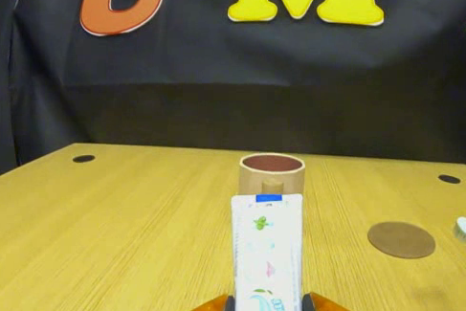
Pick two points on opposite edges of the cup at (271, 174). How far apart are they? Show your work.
Physical size ≈ 6.9 cm
Edges: (239, 174), (304, 174)
Size in the image = 304 - 239 = 65 px
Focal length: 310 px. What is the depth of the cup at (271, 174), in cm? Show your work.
Distance from the camera = focal length · physical size / size in the image = 310 · 6.9 / 65 = 32.9 cm
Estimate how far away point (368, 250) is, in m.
0.345
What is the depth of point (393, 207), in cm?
45.6
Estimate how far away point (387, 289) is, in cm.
27.8
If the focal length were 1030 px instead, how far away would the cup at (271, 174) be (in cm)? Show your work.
Distance from the camera = focal length · physical size / size in the image = 1030 · 6.9 / 65 = 109.3 cm
